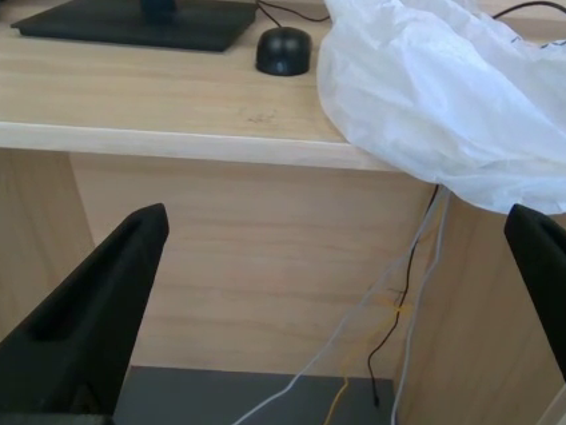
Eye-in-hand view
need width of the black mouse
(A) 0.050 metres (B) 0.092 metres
A

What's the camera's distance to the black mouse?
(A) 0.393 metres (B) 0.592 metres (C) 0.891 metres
A

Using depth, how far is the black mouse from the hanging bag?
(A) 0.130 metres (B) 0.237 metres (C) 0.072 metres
B

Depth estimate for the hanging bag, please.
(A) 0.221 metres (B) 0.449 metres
A

